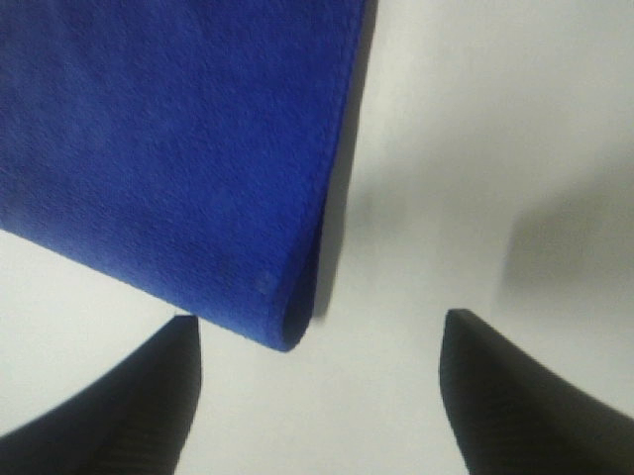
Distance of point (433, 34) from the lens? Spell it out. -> Thirteen centimetres.
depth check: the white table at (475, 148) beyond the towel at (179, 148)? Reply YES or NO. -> NO.
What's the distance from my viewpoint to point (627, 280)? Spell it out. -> Thirteen centimetres.
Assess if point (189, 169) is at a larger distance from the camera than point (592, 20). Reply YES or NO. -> YES.
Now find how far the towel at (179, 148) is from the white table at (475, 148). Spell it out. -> Ten centimetres.
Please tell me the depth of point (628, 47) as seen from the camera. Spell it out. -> Twelve centimetres.
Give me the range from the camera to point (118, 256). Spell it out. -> Twenty centimetres.
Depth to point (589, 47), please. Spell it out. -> Twelve centimetres.
